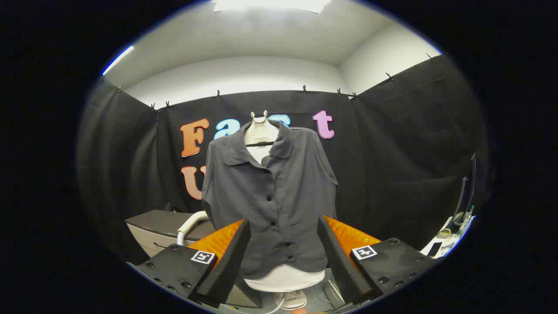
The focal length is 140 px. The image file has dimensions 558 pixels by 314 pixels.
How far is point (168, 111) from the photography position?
1.056 m

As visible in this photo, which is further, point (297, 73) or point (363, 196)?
point (297, 73)

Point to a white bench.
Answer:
(450, 240)

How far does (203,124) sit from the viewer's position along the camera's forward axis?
43.67 inches

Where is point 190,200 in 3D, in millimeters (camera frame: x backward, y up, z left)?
(-1081, -404, 852)

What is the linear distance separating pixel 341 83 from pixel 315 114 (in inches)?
54.89

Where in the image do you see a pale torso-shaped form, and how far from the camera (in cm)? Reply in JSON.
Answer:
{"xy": [261, 133], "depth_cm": 49.9}

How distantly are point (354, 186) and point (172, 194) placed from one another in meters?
1.717

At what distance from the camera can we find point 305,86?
1.280m

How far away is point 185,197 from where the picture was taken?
1.077m

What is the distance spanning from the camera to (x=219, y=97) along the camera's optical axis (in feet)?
3.810

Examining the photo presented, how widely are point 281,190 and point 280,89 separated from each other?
4.290ft

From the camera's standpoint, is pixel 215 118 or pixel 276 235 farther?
pixel 215 118

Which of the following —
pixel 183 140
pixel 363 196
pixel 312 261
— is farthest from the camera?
pixel 363 196

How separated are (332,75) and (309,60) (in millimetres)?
507

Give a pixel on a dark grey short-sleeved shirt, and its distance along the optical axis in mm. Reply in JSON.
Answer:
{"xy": [272, 196], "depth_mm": 438}

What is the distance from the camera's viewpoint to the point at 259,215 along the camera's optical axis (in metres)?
0.426

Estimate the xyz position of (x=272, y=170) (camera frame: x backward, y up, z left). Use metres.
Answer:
(-0.459, -0.028, 0.033)

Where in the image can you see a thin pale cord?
(279, 305)

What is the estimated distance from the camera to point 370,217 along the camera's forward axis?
108.8cm

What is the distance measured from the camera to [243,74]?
151.7 centimetres
